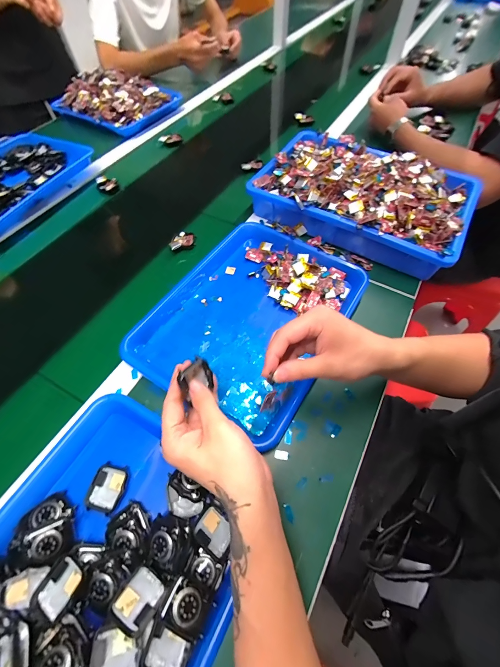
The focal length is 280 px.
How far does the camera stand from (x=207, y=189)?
84.1 cm

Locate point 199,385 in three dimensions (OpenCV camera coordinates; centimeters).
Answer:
(-5.0, 5.1, 27.1)

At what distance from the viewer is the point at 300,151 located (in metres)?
0.552

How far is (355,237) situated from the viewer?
0.472 metres

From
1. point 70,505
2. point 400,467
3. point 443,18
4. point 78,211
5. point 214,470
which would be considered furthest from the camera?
point 443,18

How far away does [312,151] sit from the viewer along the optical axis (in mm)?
557

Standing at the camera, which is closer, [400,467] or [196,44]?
[400,467]

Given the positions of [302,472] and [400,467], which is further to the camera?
[400,467]

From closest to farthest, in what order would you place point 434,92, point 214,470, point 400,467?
point 214,470 → point 400,467 → point 434,92

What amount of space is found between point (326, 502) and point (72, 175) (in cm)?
78.2

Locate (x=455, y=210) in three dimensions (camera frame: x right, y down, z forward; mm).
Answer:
(345, -207, 463)

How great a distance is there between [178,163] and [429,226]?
64.0 cm

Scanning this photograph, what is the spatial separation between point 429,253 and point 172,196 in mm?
706

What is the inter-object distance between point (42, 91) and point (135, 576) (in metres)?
1.398

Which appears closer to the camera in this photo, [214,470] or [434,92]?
[214,470]

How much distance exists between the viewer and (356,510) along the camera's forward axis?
399 millimetres

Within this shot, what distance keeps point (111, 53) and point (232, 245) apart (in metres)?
0.896

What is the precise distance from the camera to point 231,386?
0.370 meters

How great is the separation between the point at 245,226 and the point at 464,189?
398 mm

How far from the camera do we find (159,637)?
0.237 meters

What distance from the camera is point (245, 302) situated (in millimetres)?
444

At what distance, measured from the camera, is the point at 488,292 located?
0.821 metres

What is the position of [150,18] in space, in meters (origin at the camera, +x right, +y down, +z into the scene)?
(-0.335, -1.055, 0.924)
